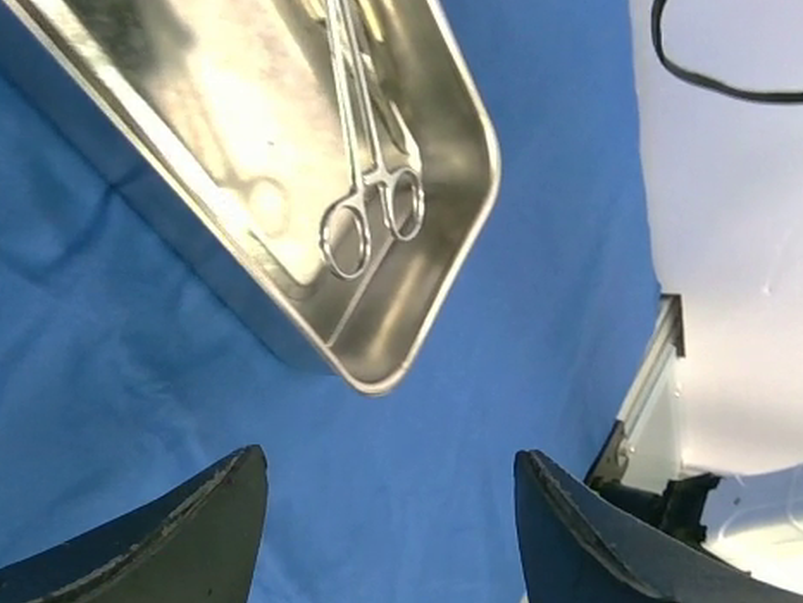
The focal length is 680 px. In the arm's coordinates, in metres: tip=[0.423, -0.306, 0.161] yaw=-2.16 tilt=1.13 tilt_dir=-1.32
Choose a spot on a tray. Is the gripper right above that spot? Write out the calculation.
Tray: at (126, 135)
Where the gripper would land: (76, 398)
Error right in the image ≈ 0.000 m
Error up in the image ≈ 0.082 m
Image right, in the arm's axes = (cos(yaw), sin(yaw)) = (cos(-2.16), sin(-2.16)) = (-0.556, -0.831)
Image up, in the arm's axes = (-sin(yaw), cos(yaw)) = (0.831, -0.556)
Move = error right × image right + error up × image up = 0.000 × (-0.556, -0.831) + 0.082 × (0.831, -0.556) = (0.068, -0.046) m
New position = tip + move = (0.423, -0.306) + (0.068, -0.046) = (0.491, -0.352) m
Distance to move = √(0.068² + (-0.046)²) = 0.082 m
Lined up (within 0.02 m)? 0.082 ≥ 0.02, so no
